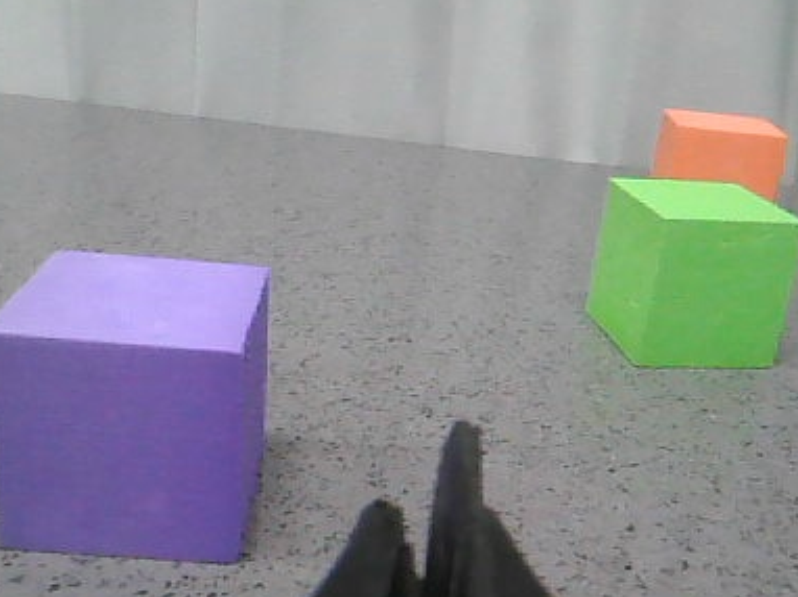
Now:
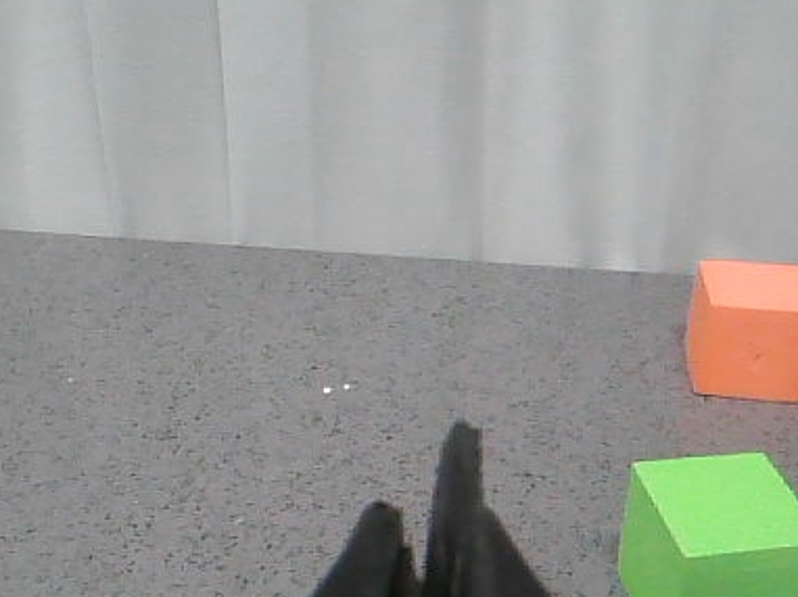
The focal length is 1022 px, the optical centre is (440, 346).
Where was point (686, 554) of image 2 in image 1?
[667, 214]
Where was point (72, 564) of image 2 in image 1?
[14, 263]
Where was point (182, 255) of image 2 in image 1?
[141, 116]
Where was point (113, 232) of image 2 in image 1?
[71, 97]
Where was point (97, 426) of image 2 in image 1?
[46, 194]
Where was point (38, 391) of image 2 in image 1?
out of view
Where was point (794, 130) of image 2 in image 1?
[753, 22]
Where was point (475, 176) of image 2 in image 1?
[443, 54]
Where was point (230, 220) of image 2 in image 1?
[193, 89]
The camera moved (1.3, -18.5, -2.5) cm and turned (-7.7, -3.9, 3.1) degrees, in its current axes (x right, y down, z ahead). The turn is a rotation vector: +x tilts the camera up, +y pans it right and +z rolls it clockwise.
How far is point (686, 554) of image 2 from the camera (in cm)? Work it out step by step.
Same point in image 1: (667, 214)
Lens distortion: small
Corrected for the turn = (667, 214) rotated by (7.7, 3.9, -3.1) degrees = (737, 53)
Parallax in y = 53 − 554 = -501 px
Pixels from centre = 53 − 346 = -293 px
Depth = (focal length × move down − pixels from centre × move ahead) / parallax = (1022 × (-18.5) − (-293) × (-2.5)) / (-501) = (-18907 − 732.5) / (-501) = -19639.5 / (-501) = 39.2 cm
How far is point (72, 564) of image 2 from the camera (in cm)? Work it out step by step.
Same point in image 1: (14, 263)
Lens distortion: small
Corrected for the turn = (14, 263) rotated by (7.7, 3.9, -3.1) degrees = (79, 148)
Parallax in y = 148 − 564 = -416 px
Pixels from centre = 148 − 346 = -198 px
Depth = (focal length × move down − pixels from centre × move ahead) / parallax = (1022 × (-18.5) − (-198) × (-2.5)) / (-416) = (-18907 − 495) / (-416) = -19402 / (-416) = 46.6 cm
